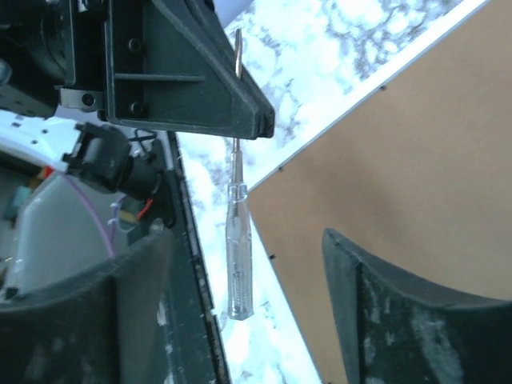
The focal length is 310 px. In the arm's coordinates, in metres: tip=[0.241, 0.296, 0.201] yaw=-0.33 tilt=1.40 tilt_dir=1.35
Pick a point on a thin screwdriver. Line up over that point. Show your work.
Thin screwdriver: at (238, 238)
Where the gripper would land: (246, 235)
Gap right in the image ≈ -0.003 m
Gap up in the image ≈ -0.002 m
Image right, in the arm's axes = (cos(yaw), sin(yaw)) = (cos(-0.33), sin(-0.33)) = (0.946, -0.324)
Image up, in the arm's axes = (-sin(yaw), cos(yaw)) = (0.324, 0.946)
Move = gap right × image right + gap up × image up = -0.003 × (0.946, -0.324) + (-0.002) × (0.324, 0.946) = (-0.003, -0.001) m
Goal = tip + move = (0.241, 0.296) + (-0.003, -0.001) = (0.238, 0.295) m
Distance to move = √((-0.003)² + (-0.001)²) = 0.003 m
Lined up to begin with (within 0.02 m)? 0.003 < 0.02, so yes
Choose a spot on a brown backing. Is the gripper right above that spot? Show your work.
Brown backing: at (410, 176)
Where the gripper would land: (246, 235)
Gap right in the image ≈ 0.065 m
Gap up in the image ≈ 0.093 m
Image right, in the arm's axes = (cos(yaw), sin(yaw)) = (cos(-0.33), sin(-0.33)) = (0.946, -0.324)
Image up, in the arm's axes = (-sin(yaw), cos(yaw)) = (0.324, 0.946)
Move = gap right × image right + gap up × image up = 0.065 × (0.946, -0.324) + 0.093 × (0.324, 0.946) = (0.092, 0.067) m
Goal = tip + move = (0.241, 0.296) + (0.092, 0.067) = (0.333, 0.363) m
Distance to move = √(0.092² + 0.067²) = 0.114 m
Lined up (within 0.02 m)? 0.114 ≥ 0.02, so no
